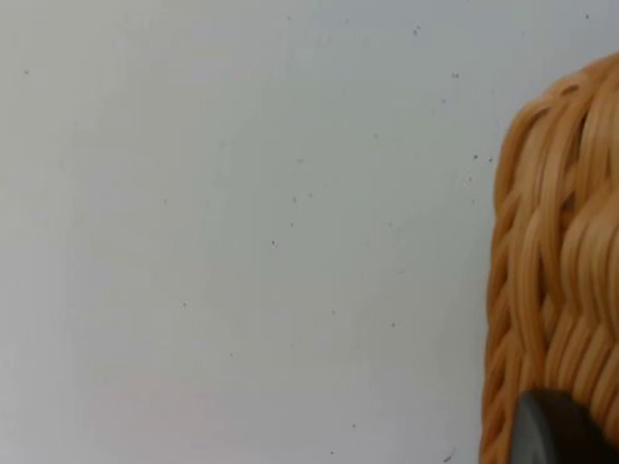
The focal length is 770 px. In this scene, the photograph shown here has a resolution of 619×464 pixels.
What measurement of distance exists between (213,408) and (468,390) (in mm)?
84

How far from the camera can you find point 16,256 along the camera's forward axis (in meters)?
0.186

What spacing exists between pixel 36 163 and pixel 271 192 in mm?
60

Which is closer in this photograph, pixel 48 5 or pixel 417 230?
pixel 48 5

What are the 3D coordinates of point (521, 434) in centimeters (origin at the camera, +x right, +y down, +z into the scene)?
(3.1, 3.0, 11.4)

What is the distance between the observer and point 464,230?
9.29 inches

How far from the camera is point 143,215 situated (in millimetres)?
196

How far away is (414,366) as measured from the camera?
23.6 centimetres

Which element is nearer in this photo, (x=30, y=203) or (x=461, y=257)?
(x=30, y=203)

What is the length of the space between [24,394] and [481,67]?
0.156m

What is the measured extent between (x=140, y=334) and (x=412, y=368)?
3.33 inches

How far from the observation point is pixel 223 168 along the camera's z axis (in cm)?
20.3

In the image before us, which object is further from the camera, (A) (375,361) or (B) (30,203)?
(A) (375,361)

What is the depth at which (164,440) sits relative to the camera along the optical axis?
20.7 centimetres

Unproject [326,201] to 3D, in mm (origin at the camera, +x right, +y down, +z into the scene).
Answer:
(5, -9, 216)

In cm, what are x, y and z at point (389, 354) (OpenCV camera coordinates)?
(2.4, 3.7, 23.2)

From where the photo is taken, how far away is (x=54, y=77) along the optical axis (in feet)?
0.600

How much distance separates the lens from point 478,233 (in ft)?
0.782

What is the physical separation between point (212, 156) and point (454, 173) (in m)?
0.076

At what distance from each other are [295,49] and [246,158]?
0.032m

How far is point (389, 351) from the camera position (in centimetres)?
23.2
